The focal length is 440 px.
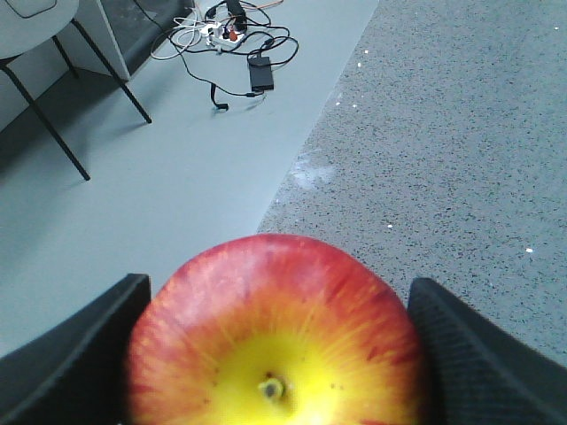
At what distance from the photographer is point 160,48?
6.946 feet

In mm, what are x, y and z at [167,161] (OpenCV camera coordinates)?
(-436, -144, 1680)

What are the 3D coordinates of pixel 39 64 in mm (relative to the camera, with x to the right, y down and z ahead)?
(-1038, -581, 1894)

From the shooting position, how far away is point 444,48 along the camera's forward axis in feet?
2.11

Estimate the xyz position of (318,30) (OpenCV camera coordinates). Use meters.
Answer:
(0.180, -0.826, 2.143)

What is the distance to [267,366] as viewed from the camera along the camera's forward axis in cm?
9.2

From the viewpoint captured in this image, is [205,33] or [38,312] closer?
[38,312]

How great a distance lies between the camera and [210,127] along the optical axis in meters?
1.78

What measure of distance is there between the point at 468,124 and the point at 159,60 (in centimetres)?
179.9

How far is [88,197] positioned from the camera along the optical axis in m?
1.59

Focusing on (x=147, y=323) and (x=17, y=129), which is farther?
(x=17, y=129)

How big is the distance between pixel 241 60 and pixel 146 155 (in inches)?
26.22

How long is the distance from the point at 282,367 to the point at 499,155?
0.50 metres

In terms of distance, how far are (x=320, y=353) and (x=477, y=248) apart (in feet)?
1.30

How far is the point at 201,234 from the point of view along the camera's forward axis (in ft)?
4.85

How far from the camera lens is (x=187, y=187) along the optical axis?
1600 mm

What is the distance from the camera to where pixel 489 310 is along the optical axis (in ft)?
1.32

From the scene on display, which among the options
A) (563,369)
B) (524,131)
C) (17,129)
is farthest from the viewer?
(17,129)

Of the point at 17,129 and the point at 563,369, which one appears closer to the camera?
the point at 563,369

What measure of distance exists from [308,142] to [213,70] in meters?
1.58

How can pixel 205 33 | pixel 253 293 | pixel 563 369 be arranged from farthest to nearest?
pixel 205 33
pixel 253 293
pixel 563 369

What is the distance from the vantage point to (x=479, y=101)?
0.57m

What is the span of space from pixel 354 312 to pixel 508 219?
0.43m
